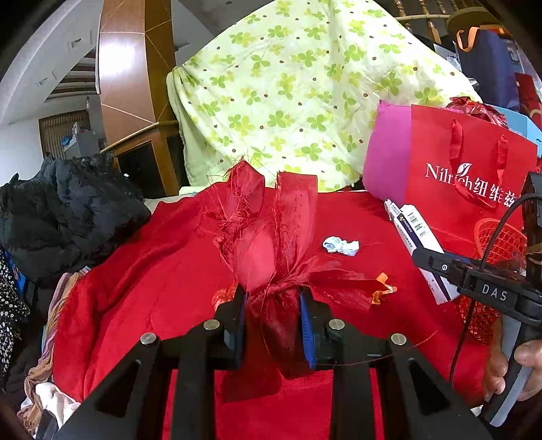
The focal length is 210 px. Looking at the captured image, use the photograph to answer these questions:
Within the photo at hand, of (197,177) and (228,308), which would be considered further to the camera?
(197,177)

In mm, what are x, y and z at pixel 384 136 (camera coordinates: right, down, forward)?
(391, -329, 583)

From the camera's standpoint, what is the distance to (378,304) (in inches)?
12.38

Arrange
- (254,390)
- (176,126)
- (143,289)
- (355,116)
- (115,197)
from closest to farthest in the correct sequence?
(254,390)
(143,289)
(115,197)
(355,116)
(176,126)

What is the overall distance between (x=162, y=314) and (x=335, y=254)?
16.03 inches

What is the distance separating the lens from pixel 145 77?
2.237ft

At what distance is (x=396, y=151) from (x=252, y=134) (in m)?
0.69

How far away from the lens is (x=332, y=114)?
90.5 centimetres

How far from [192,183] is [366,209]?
3.054ft

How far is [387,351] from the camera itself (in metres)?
0.06

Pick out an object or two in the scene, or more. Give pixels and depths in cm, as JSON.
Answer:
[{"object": "red blanket", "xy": [142, 271], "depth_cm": 51.3}, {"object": "frayed red ribbon bow", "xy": [271, 250], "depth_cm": 11.1}]

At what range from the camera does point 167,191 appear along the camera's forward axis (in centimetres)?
99.8

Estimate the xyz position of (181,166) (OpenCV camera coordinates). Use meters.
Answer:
(-0.508, -0.381, 1.075)

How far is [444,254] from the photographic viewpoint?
0.431 ft

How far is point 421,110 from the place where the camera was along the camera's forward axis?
1.033ft

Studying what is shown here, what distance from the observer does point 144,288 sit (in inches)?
17.89

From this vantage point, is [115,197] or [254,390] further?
[115,197]

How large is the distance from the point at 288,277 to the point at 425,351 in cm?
30.1
